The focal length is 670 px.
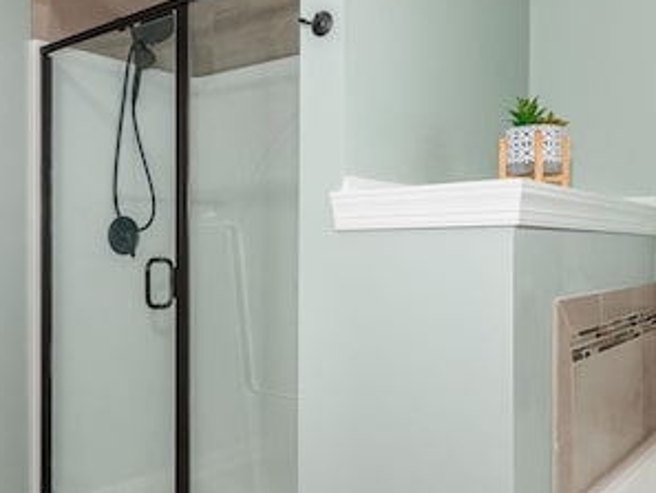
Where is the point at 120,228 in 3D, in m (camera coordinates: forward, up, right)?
(2.49, 0.07, -0.79)

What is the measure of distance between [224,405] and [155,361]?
0.30 meters

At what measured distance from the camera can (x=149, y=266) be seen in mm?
2406

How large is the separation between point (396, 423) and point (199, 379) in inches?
43.0

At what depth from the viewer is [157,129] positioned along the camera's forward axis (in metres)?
2.40

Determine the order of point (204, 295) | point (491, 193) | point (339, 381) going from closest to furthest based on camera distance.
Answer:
point (491, 193) → point (339, 381) → point (204, 295)

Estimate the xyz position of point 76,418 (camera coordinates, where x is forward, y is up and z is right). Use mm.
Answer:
(2540, -676, -992)

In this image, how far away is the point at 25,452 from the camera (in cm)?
247

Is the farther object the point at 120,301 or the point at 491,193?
the point at 120,301

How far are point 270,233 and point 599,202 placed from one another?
3.74 feet

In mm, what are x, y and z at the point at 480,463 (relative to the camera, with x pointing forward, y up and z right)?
(1239, -394, 272)

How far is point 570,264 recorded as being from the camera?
1.44m

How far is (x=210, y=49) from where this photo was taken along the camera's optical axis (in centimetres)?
227

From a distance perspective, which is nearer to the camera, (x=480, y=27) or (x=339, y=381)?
(x=339, y=381)

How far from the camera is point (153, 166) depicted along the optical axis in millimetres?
2413

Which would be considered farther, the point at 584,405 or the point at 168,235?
the point at 168,235

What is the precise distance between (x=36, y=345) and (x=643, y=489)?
2071mm

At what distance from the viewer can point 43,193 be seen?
2.52 m

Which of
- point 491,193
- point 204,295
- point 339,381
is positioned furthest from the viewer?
point 204,295

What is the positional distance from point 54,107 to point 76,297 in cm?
74

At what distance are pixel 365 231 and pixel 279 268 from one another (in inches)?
40.2

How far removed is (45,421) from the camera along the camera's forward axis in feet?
8.16

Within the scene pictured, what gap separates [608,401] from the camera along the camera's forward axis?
5.33ft
